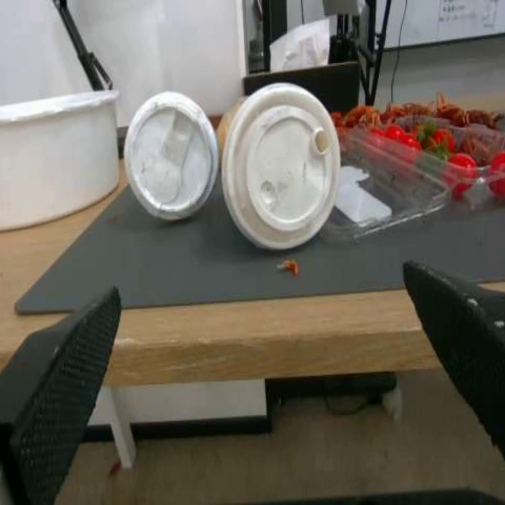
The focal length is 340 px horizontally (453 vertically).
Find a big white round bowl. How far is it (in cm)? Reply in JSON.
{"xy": [17, 165], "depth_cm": 34.6}
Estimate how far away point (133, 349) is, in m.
0.199
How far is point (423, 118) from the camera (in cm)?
42.6
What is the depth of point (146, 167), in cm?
30.6
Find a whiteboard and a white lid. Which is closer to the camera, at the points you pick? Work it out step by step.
Whiteboard: pixel (433, 22), depth: about 224.1 cm
White lid: pixel (172, 144), depth: about 30.3 cm
Compare the depths: 30.3 < 224.1
Answer: white lid
